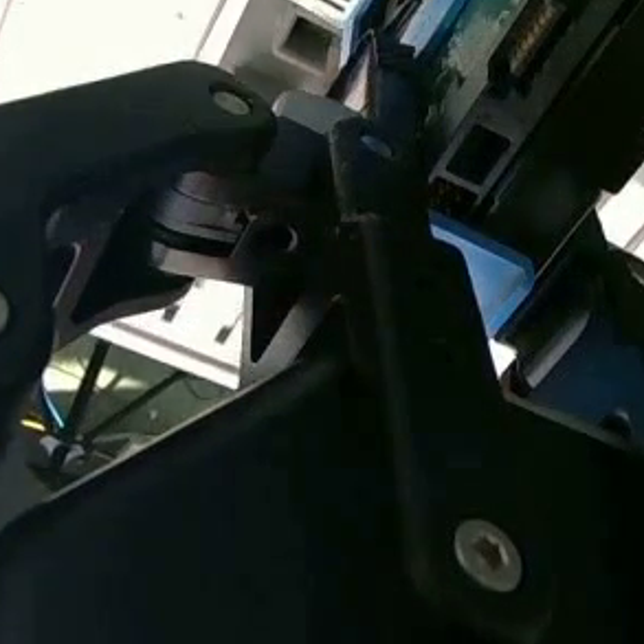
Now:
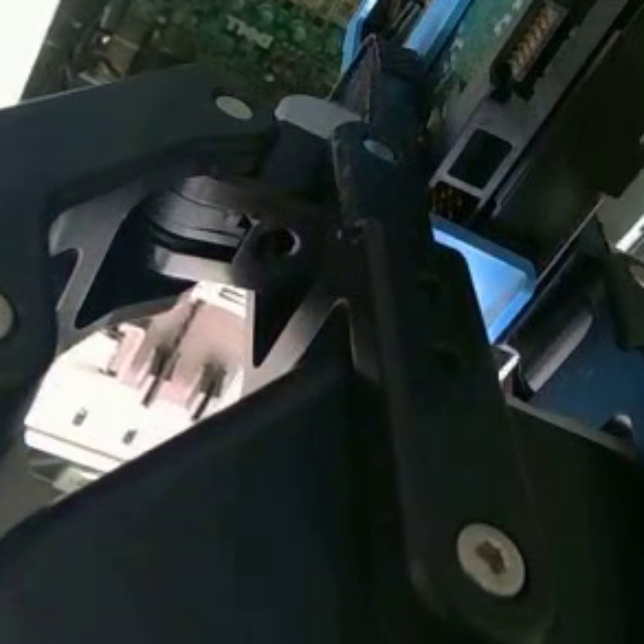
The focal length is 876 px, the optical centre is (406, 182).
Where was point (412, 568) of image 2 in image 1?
on the gripper
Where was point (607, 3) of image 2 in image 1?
moved
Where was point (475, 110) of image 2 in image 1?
moved
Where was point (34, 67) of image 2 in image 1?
out of view
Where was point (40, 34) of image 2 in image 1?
out of view
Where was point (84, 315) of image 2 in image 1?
on the gripper
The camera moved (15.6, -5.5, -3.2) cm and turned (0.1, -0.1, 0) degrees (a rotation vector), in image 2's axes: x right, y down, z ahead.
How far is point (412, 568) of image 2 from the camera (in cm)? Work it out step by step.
Same point in image 1: it moves with the camera, so can't triangulate
Depth ≈ 6.1 cm
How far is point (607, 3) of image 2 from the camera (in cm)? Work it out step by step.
Same point in image 1: it moved, so can't triangulate
Depth ≈ 11.3 cm
